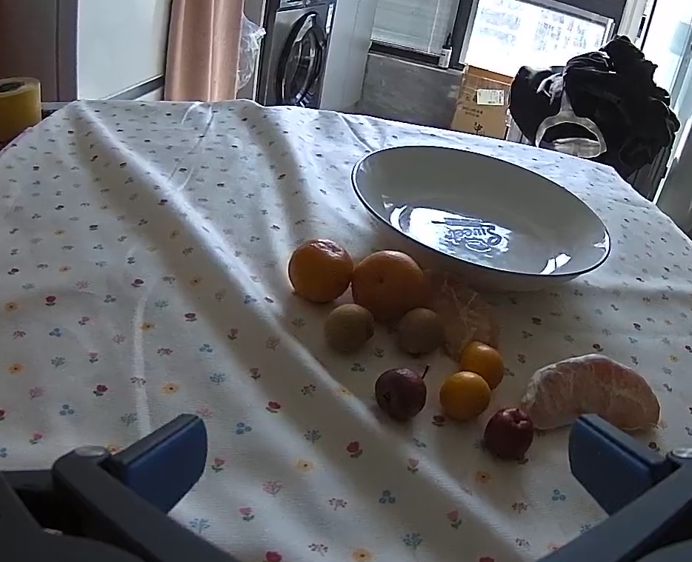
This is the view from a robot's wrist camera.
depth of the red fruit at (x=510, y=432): 25.3 cm
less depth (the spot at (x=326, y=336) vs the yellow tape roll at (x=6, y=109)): the spot at (x=326, y=336)
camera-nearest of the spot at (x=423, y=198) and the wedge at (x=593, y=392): the wedge at (x=593, y=392)
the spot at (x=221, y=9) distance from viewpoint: 126.8 cm
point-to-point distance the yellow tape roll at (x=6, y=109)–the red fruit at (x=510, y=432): 55.0 cm
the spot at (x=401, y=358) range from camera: 31.2 cm
